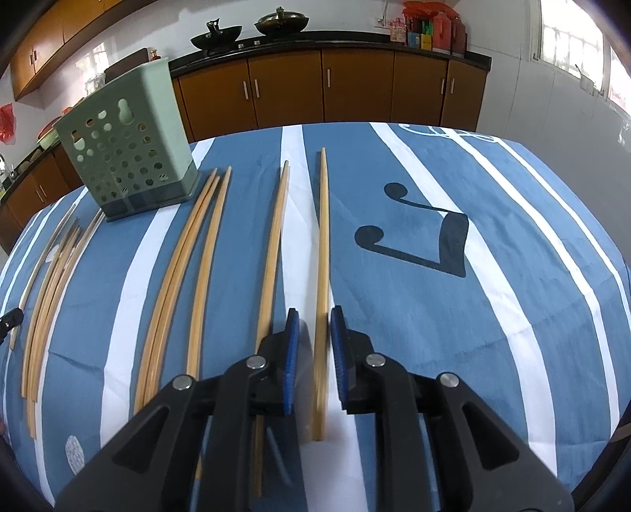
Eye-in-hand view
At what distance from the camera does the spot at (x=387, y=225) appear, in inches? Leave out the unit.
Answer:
7.0
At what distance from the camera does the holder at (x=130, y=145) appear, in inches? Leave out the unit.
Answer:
6.0
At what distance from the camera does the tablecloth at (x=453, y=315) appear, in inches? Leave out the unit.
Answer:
5.0
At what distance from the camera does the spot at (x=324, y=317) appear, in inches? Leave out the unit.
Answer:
5.1
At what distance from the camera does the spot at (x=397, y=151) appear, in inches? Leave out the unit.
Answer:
10.4
